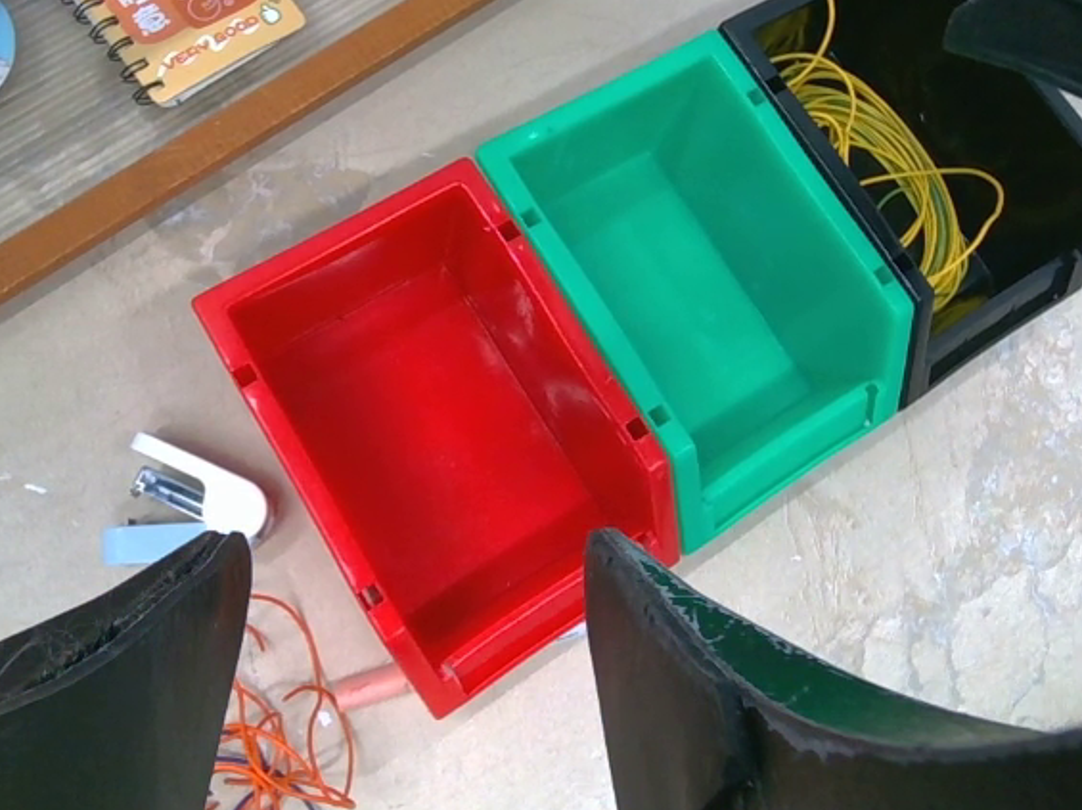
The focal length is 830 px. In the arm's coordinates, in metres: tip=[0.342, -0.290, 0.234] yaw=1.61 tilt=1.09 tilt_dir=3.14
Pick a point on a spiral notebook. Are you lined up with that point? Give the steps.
Spiral notebook: at (182, 4)
Going straight down, the gripper lands at: (390, 594)
Offset right in the image ≈ -0.102 m
Offset up in the image ≈ 0.257 m
Image right, in the arm's axes = (cos(yaw), sin(yaw)) = (cos(1.61), sin(1.61)) = (-0.039, 0.999)
Image up, in the arm's axes = (-sin(yaw), cos(yaw)) = (-0.999, -0.039)
Move = offset right × image right + offset up × image up = -0.102 × (-0.039, 0.999) + 0.257 × (-0.999, -0.039) = (-0.253, -0.112) m
New position = tip + move = (0.342, -0.290) + (-0.253, -0.112) = (0.089, -0.402) m
Distance to move = √((-0.253)² + (-0.112)²) = 0.277 m
Lined up (within 0.02 m)? 0.277 ≥ 0.02, so no
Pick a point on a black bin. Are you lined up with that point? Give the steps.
Black bin: at (994, 123)
Going straight down, the gripper lands at: (390, 594)
Offset right in the image ≈ 0.269 m
Offset up in the image ≈ 0.211 m
Image right, in the arm's axes = (cos(yaw), sin(yaw)) = (cos(1.61), sin(1.61)) = (-0.039, 0.999)
Image up, in the arm's axes = (-sin(yaw), cos(yaw)) = (-0.999, -0.039)
Move = offset right × image right + offset up × image up = 0.269 × (-0.039, 0.999) + 0.211 × (-0.999, -0.039) = (-0.221, 0.261) m
New position = tip + move = (0.342, -0.290) + (-0.221, 0.261) = (0.121, -0.029) m
Distance to move = √((-0.221)² + 0.261²) = 0.342 m
Lined up (within 0.02 m)? 0.342 ≥ 0.02, so no
